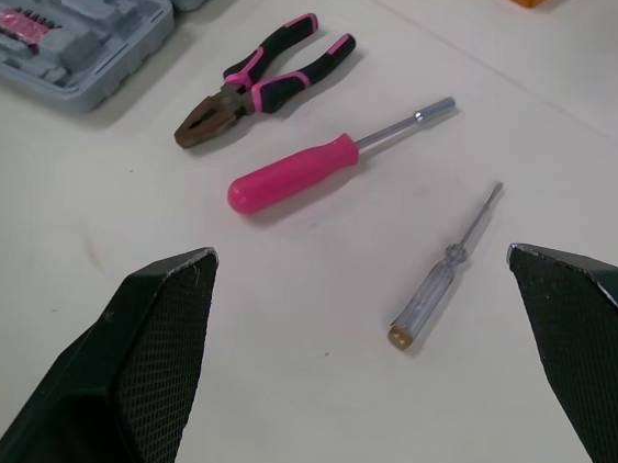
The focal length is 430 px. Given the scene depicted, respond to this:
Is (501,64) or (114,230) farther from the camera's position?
(501,64)

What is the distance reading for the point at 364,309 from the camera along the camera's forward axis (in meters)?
0.231

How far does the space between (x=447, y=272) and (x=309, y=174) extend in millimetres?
99

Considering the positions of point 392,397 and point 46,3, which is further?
point 46,3

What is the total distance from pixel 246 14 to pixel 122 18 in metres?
0.094

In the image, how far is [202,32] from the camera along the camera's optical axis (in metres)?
0.333

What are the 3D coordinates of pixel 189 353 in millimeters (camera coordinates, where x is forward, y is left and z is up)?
(83, 23, -23)

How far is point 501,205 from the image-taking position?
26.2cm

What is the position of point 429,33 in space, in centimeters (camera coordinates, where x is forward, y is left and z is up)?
(33.8, -9.6, 15.8)

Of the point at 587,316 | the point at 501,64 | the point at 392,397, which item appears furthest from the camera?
the point at 501,64

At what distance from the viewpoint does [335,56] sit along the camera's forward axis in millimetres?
311

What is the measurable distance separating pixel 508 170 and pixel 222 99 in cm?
19.4

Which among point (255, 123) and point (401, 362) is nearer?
point (401, 362)

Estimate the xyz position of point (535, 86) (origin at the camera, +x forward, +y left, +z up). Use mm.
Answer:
(312, -169, 109)

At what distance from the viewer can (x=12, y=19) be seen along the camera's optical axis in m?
0.325

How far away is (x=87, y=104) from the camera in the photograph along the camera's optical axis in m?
0.296

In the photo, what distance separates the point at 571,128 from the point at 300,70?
0.195 meters

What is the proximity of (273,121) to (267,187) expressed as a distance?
62 mm

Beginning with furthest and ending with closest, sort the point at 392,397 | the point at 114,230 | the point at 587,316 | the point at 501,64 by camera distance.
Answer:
1. the point at 501,64
2. the point at 114,230
3. the point at 392,397
4. the point at 587,316

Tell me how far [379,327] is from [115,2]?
322 mm

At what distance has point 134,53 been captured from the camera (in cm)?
31.3

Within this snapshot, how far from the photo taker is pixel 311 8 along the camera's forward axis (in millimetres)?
349

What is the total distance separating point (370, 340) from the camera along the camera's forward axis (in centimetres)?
22.3
